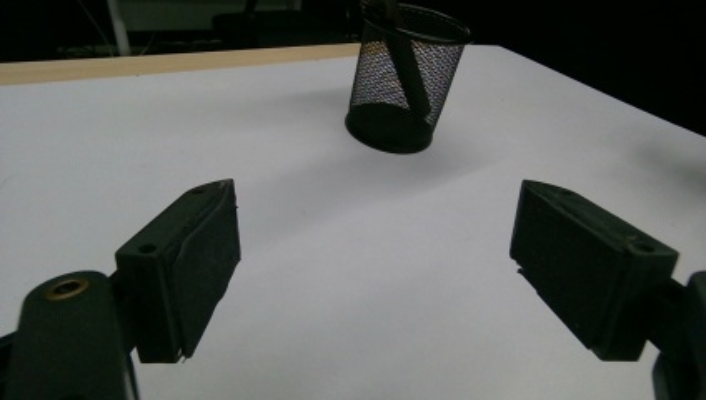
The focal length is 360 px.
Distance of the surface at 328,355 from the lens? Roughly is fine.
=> Close to 17 cm.
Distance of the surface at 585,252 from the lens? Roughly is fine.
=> Close to 8 cm.
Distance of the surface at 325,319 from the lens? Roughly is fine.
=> Close to 18 cm.
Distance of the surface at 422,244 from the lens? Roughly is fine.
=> Close to 24 cm.
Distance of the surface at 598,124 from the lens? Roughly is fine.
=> Close to 45 cm.
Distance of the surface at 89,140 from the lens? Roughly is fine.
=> Close to 25 cm.
